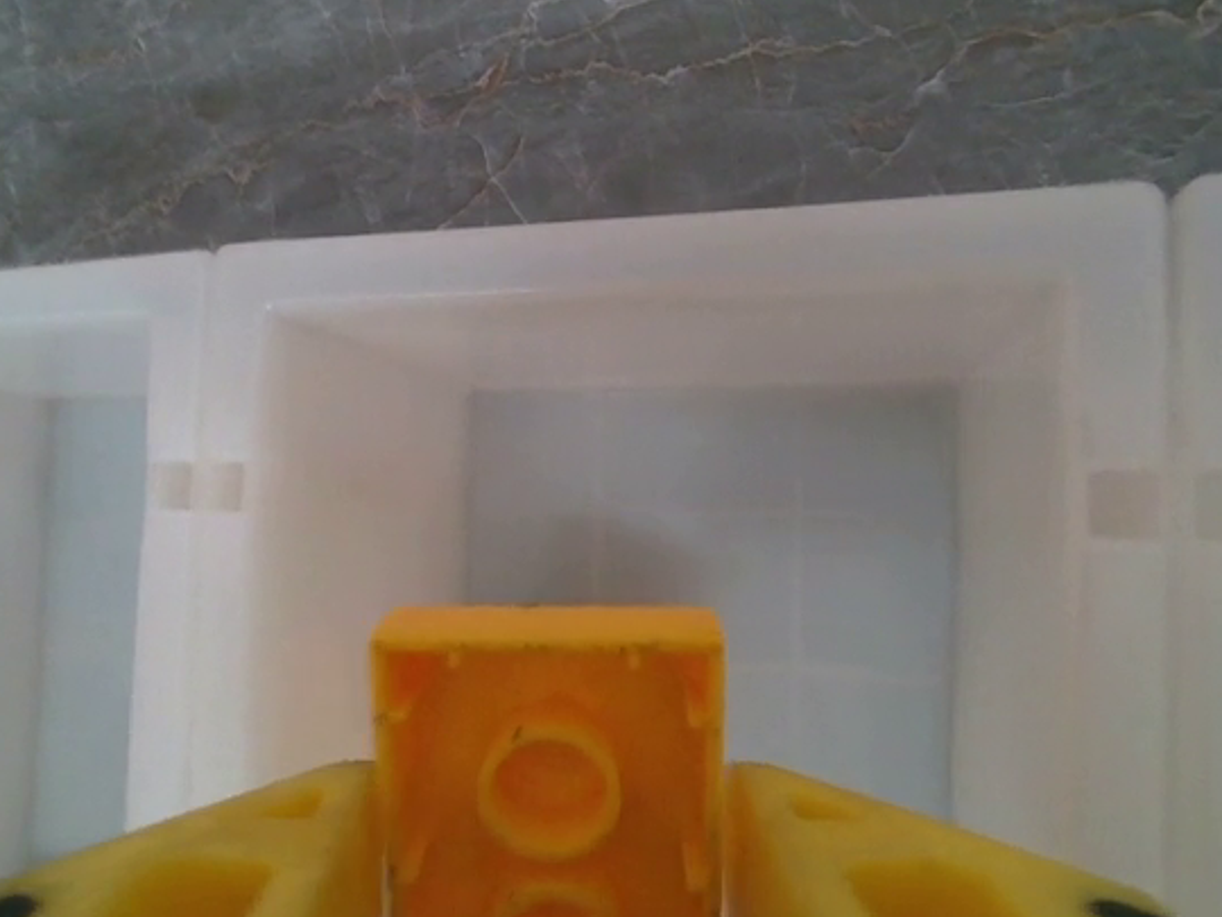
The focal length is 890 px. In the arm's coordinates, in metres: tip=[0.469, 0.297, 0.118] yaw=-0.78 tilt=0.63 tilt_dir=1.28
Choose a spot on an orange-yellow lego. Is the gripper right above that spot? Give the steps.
Orange-yellow lego: at (548, 798)
Spot straight below the gripper: (560, 805)
Error right in the picture ≈ 0.001 m
Error up in the picture ≈ 0.003 m
Picture right, in the arm's axes = (cos(yaw), sin(yaw)) = (cos(-0.78), sin(-0.78)) = (0.711, -0.703)
Picture up, in the arm's axes = (-sin(yaw), cos(yaw)) = (0.703, 0.711)
Move = error right × picture right + error up × picture up = 0.001 × (0.711, -0.703) + 0.003 × (0.703, 0.711) = (0.003, 0.001) m
Goal = tip + move = (0.469, 0.297) + (0.003, 0.001) = (0.472, 0.298) m
Length of the move = √(0.003² + 0.001²) = 0.003 m
Lined up (within 0.02 m)? 0.003 < 0.02, so yes
